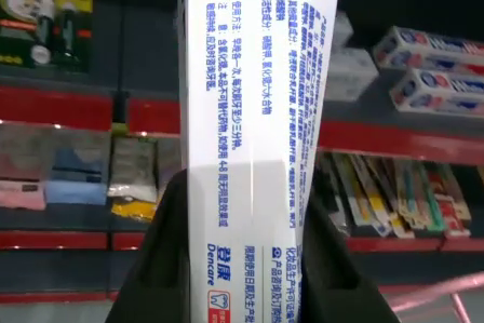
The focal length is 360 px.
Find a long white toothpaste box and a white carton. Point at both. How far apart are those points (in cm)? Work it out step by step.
Long white toothpaste box: pixel (431, 92), depth ≈ 45.4 cm
White carton: pixel (352, 73), depth ≈ 41.4 cm
Difference in the image plane ≈ 12.1 cm
Depth difference = 45.4 - 41.4 = 4.0 cm
Distance = sqrt(difference in the image plane^2 + depth difference^2) = sqrt(12.1^2 + 4.0^2) = 12.7 cm
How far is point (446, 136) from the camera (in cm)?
47.8
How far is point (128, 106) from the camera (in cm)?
37.1
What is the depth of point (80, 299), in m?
1.051
